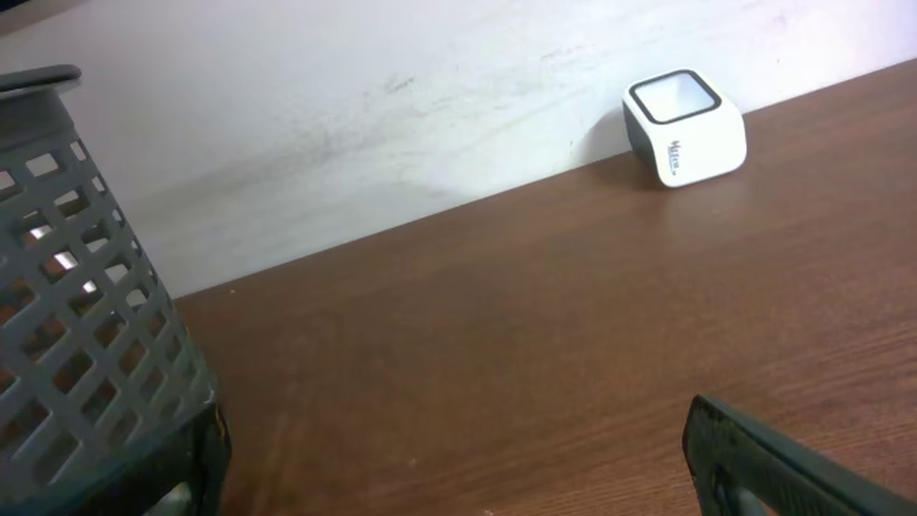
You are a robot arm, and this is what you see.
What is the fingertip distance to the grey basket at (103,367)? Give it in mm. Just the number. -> 260
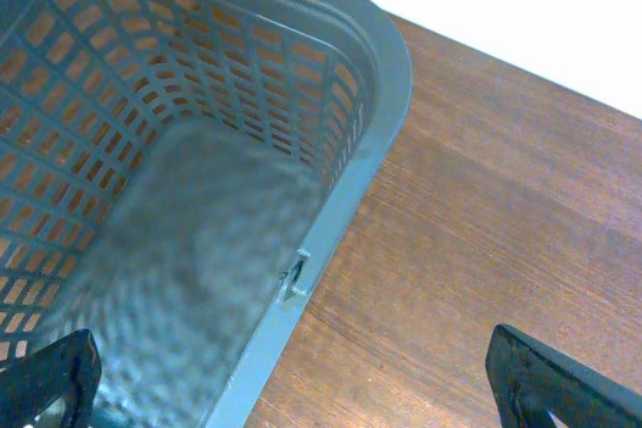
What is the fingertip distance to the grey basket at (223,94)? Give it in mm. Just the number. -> 367
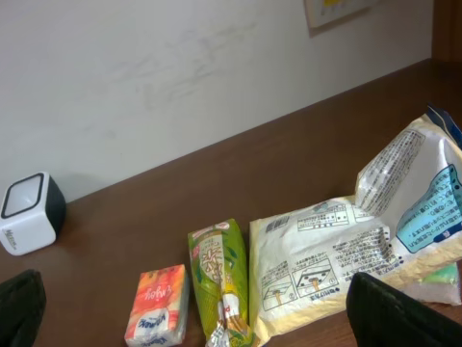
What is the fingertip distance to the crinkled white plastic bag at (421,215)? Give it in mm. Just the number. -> 177
